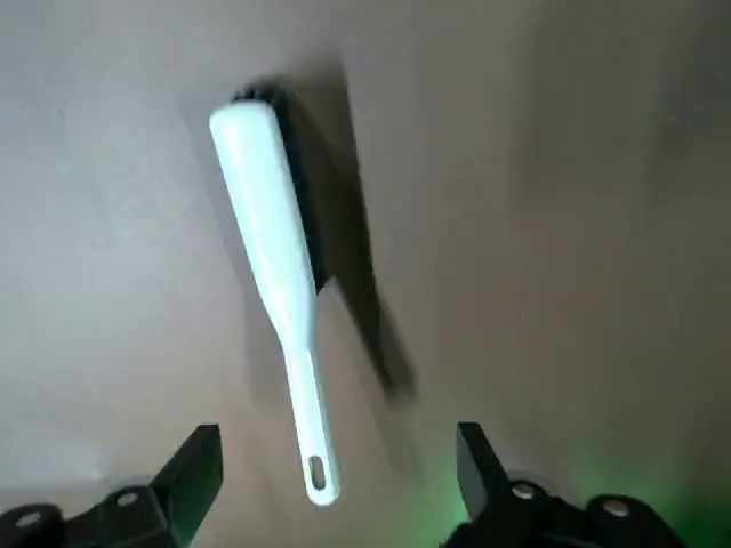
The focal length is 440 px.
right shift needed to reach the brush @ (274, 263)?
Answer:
no
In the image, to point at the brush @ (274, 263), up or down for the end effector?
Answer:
up
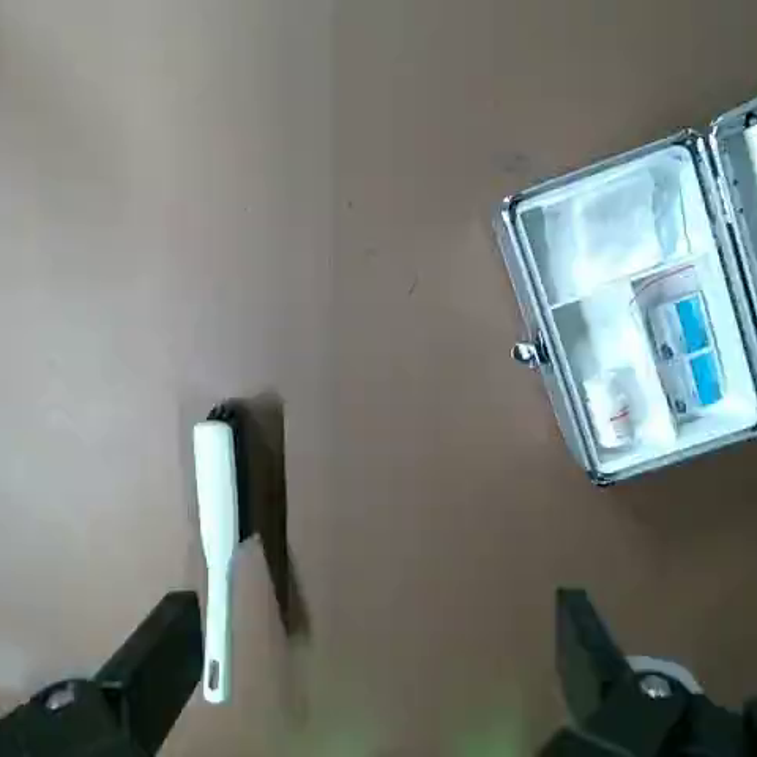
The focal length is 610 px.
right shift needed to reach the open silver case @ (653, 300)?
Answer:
yes
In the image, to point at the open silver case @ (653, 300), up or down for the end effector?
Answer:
up
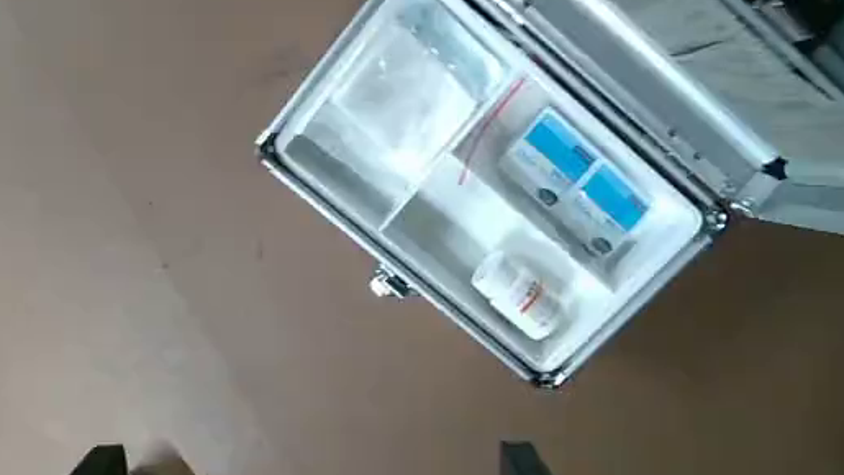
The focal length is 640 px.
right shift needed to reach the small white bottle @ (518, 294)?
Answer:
yes
